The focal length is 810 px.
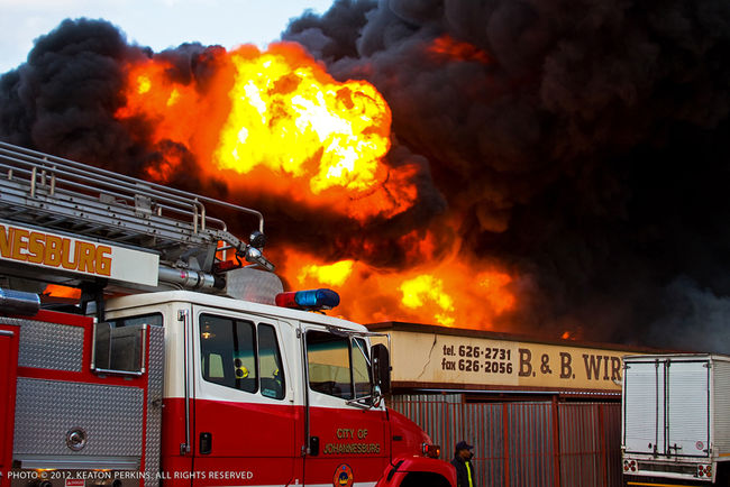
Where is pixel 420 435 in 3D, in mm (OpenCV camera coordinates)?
(578, 2001, 8398)

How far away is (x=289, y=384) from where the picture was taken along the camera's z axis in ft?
23.4

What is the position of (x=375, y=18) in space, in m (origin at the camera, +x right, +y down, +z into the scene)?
(0.42, -8.78, 31.50)

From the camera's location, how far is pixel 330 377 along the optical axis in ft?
24.8

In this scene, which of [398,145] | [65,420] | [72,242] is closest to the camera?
[65,420]

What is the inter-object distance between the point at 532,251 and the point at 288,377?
27.0 m

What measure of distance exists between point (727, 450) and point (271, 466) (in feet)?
33.6

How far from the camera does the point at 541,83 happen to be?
1096 inches

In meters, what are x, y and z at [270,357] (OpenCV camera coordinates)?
(-0.83, 1.00, 7.07)

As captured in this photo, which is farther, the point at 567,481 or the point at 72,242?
the point at 567,481

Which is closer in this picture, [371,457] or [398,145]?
[371,457]

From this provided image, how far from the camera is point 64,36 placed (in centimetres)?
2334

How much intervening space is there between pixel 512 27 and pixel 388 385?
71.0ft

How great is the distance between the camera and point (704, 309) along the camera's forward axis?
3672cm

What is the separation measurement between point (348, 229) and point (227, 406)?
17.2 meters

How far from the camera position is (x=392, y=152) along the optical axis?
2512 cm

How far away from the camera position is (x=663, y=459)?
14.2 metres

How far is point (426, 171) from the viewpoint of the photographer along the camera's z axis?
2489 centimetres

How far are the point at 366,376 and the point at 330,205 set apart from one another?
14872mm

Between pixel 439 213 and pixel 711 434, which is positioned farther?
pixel 439 213

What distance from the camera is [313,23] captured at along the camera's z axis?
109 feet

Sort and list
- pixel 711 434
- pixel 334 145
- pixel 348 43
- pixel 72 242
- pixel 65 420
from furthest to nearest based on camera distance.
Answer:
pixel 348 43 → pixel 334 145 → pixel 711 434 → pixel 72 242 → pixel 65 420

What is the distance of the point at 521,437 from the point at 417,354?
325 cm
